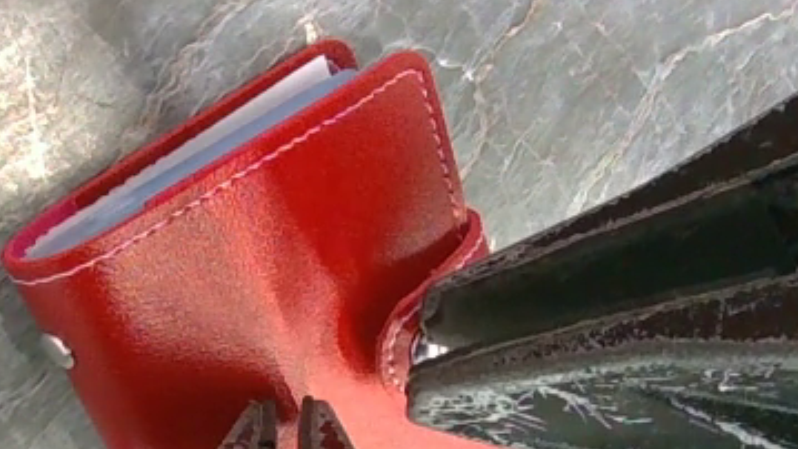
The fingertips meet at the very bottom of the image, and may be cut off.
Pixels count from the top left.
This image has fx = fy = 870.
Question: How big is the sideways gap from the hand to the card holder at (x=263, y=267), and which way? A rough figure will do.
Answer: left: 3 millimeters

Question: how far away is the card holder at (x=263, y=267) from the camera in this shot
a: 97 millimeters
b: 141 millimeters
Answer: b: 141 millimeters

